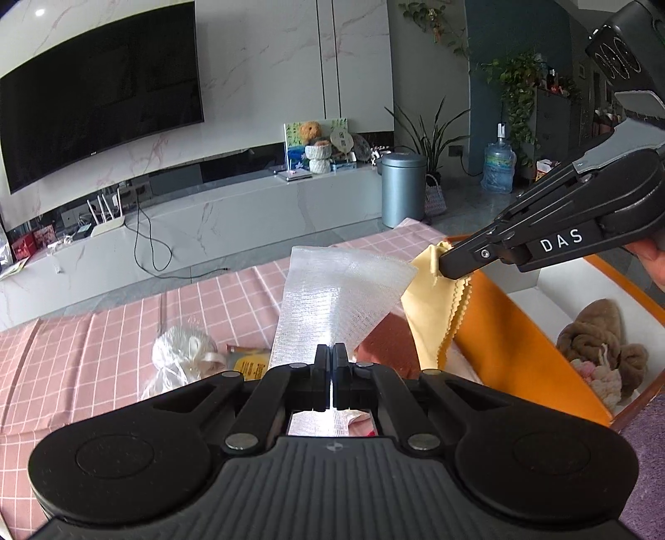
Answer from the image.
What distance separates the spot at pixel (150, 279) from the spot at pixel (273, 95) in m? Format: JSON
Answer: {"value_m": 1.2}
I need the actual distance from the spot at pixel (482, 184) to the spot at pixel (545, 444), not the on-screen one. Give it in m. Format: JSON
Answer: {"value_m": 2.7}
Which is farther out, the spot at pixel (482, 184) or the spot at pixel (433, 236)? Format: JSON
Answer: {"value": "spot at pixel (482, 184)"}
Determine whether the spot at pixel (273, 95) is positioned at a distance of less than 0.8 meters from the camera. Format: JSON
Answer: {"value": false}
